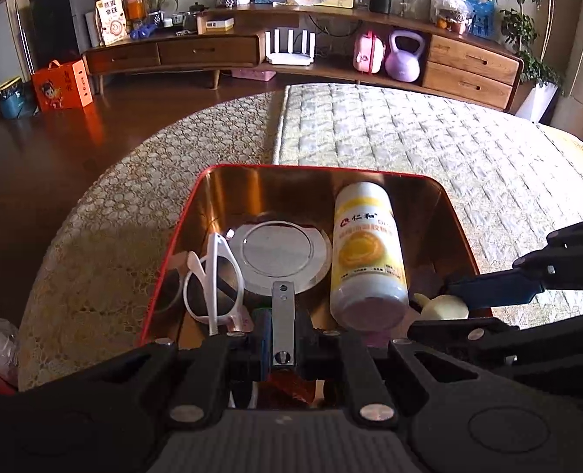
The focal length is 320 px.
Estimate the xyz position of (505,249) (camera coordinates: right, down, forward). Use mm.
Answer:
(209, 12, 268)

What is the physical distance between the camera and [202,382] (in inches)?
2.78

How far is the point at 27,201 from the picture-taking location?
3.522ft

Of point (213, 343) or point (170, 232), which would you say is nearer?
point (213, 343)

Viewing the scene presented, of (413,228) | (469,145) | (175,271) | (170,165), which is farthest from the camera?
(469,145)

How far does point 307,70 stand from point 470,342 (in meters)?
1.685

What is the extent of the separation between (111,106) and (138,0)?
2.400 ft

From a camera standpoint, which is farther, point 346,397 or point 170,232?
point 170,232

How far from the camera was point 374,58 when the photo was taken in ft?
4.591

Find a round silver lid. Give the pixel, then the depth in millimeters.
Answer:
(279,255), 218 millimeters

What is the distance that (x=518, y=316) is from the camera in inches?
8.57

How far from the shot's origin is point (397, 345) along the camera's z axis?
0.090 metres

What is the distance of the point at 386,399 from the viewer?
0.062m

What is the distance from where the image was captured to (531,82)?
3.940 feet

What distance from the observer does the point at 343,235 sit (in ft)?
0.669

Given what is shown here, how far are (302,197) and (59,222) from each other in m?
1.154

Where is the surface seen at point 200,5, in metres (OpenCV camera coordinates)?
(-0.511, -1.331, 1.467)

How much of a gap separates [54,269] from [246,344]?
0.822ft
